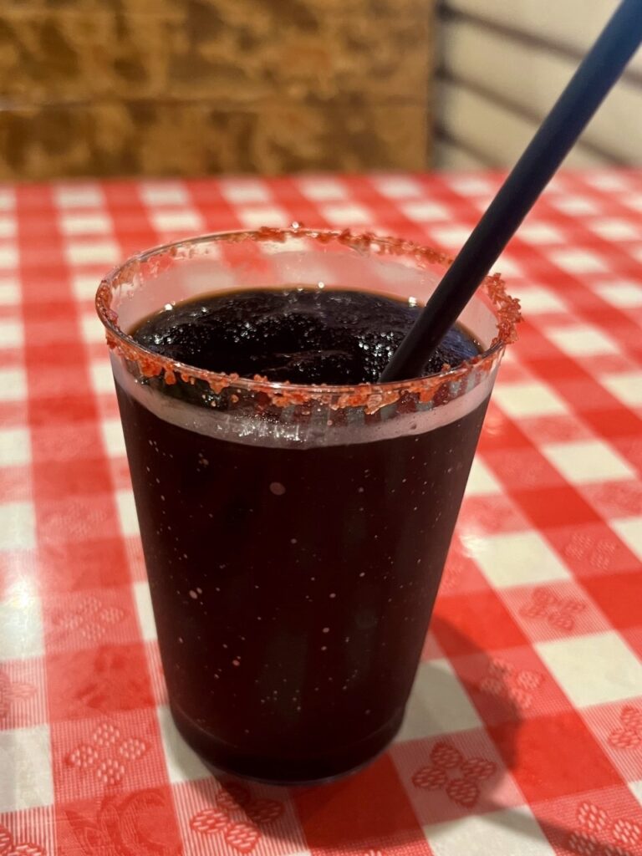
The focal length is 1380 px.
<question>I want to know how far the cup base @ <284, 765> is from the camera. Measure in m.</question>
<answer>0.345</answer>
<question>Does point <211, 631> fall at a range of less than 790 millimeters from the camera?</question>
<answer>Yes</answer>
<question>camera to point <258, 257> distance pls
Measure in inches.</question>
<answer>14.4</answer>
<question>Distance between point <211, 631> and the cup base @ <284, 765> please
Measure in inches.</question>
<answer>1.7</answer>
